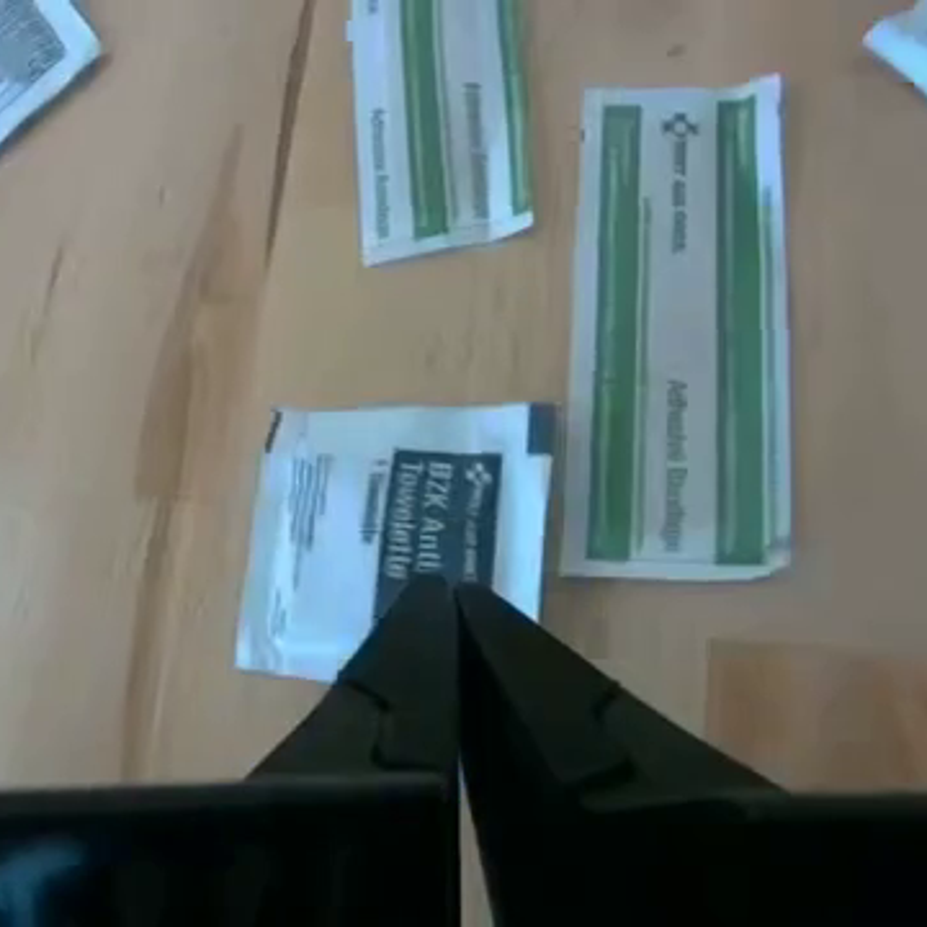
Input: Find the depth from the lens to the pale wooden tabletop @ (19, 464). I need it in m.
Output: 0.180
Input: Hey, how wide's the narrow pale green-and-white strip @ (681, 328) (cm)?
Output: 3.5
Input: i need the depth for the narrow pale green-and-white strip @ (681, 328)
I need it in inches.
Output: 5.5
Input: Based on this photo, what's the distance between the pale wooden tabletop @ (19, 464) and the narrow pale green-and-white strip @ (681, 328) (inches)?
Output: 5.4
